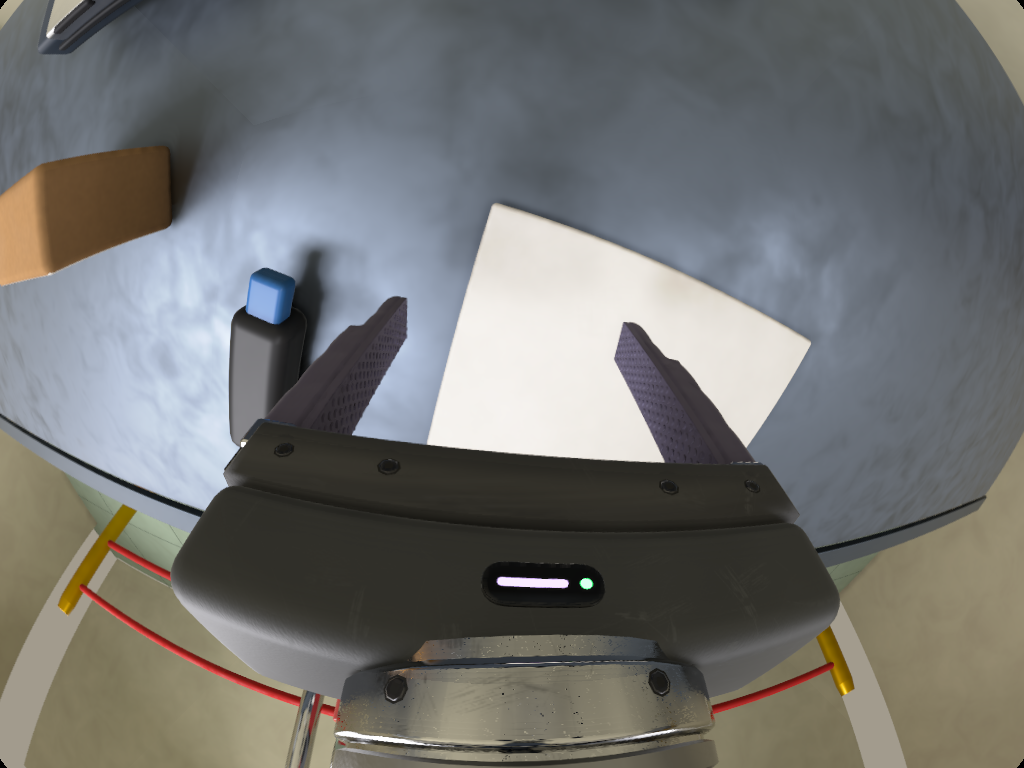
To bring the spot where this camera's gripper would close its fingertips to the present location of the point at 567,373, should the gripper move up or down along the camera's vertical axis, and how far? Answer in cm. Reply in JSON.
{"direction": "down", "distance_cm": 2.3}

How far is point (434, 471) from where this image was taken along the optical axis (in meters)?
0.073

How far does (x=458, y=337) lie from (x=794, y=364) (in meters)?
0.277

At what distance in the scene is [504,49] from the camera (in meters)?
0.165

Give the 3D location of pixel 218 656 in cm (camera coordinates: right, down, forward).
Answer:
(-258.7, 240.2, 204.0)

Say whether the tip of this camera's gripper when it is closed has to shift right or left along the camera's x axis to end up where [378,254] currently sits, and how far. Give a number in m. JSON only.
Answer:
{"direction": "left", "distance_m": 0.089}

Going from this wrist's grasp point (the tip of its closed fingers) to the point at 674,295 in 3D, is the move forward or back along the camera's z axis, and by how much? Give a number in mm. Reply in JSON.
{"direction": "forward", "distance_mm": 32}

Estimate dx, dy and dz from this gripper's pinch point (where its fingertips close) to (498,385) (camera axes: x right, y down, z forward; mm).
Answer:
(-11, 32, 67)

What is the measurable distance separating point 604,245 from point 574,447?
0.159m

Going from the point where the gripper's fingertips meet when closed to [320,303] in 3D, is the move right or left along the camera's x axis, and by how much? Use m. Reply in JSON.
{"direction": "left", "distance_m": 0.138}

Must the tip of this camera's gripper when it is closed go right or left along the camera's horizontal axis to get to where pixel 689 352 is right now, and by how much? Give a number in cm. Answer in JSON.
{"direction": "right", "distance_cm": 12.9}

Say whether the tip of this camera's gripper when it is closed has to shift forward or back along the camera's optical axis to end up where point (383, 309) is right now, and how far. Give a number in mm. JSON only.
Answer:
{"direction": "back", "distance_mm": 30}

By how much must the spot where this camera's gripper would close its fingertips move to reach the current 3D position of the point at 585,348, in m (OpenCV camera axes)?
(0.049, 0.006, 0.053)

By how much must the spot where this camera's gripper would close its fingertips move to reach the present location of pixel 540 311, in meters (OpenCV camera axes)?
(0.017, -0.017, 0.039)

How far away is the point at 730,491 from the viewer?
7.5 cm

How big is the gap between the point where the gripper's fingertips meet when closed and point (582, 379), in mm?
86

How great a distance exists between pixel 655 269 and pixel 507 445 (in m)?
0.172

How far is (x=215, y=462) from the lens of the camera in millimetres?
329

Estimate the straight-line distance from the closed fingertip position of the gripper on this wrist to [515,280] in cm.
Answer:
4.5

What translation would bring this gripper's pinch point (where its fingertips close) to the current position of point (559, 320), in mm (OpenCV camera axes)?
(30, -11, 42)
